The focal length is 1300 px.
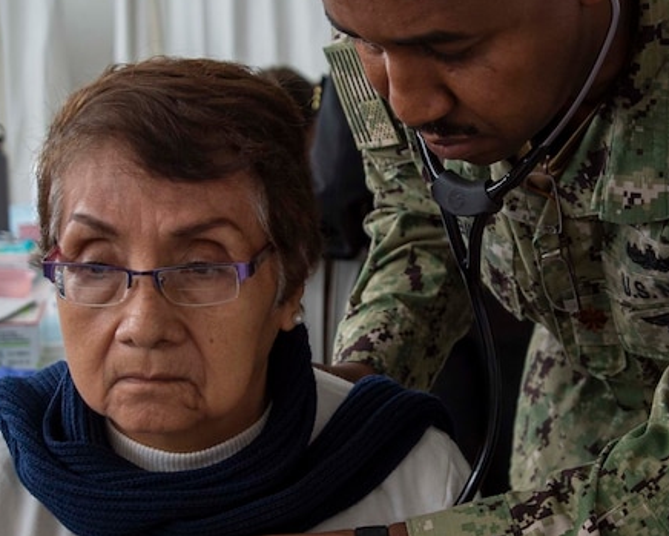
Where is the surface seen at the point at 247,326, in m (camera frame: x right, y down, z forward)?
(-0.08, 0.06, 1.22)

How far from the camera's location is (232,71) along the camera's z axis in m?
1.25

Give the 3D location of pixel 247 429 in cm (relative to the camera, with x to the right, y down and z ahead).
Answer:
(-9, 16, 130)

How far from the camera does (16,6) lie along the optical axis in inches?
267

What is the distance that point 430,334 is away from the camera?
1.66 metres

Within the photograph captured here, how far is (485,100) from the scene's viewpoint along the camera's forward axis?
1107 millimetres

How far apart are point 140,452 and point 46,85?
561 centimetres

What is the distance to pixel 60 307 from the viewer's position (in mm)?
1201

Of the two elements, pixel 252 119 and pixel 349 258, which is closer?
pixel 252 119

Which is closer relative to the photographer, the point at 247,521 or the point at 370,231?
the point at 247,521

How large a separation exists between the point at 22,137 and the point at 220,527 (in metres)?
5.82

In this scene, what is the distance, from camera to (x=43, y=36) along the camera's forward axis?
6758mm

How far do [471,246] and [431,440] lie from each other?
0.20m

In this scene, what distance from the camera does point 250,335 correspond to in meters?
1.23

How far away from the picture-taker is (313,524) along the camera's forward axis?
1.23 m

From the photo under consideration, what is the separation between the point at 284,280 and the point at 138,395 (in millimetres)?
188

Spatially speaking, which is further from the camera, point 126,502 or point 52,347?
point 52,347

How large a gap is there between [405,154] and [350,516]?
54 cm

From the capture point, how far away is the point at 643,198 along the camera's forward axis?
1.30 m

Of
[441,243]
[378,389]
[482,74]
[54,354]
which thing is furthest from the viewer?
[54,354]

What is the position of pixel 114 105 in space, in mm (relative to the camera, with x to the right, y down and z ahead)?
(-201, -148, 1192)

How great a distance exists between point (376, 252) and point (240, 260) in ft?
1.76

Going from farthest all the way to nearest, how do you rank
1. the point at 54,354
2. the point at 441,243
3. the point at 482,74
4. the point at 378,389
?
the point at 54,354 → the point at 441,243 → the point at 378,389 → the point at 482,74
